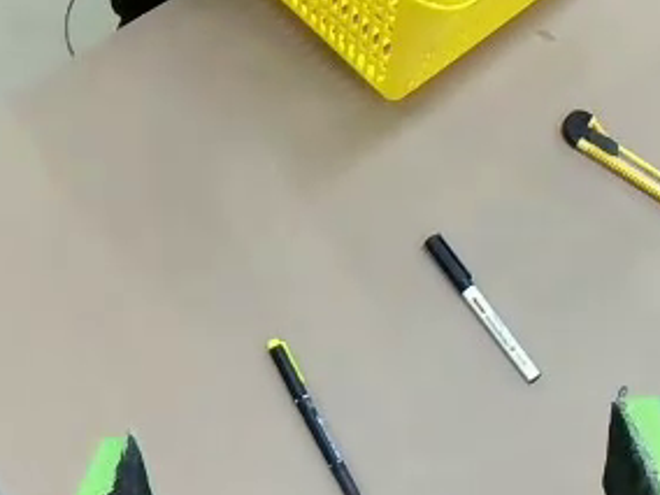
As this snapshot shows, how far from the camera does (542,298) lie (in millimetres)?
654

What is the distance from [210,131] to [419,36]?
19.3 cm

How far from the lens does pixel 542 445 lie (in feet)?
1.995

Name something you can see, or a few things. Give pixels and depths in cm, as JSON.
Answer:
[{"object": "marker", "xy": [479, 305], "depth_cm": 64.0}]

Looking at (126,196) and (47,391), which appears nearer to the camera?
(47,391)

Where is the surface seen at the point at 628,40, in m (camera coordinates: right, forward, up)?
(0.294, 0.773, 0.199)

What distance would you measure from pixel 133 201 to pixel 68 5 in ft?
4.235

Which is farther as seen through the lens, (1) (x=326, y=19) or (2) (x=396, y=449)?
(1) (x=326, y=19)

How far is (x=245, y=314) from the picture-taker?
0.618 meters

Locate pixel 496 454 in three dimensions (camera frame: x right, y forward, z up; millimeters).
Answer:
(121, 600, -153)

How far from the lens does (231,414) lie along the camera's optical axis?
587 mm

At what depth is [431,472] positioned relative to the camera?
0.589 m

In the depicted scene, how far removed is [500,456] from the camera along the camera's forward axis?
601mm

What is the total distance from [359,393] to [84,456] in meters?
0.200

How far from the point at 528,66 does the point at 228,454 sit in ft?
1.417

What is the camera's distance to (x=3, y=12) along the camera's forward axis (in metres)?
1.724

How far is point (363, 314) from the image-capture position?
63.0 centimetres

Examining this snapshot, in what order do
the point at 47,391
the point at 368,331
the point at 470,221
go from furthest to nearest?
the point at 470,221 > the point at 368,331 > the point at 47,391
